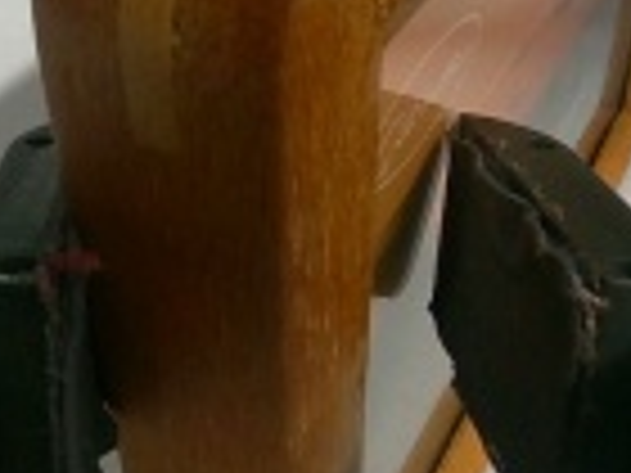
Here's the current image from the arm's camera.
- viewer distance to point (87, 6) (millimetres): 63
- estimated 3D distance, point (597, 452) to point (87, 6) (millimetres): 48
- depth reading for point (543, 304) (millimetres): 77
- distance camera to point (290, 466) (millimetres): 81
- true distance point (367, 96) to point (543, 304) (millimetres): 23
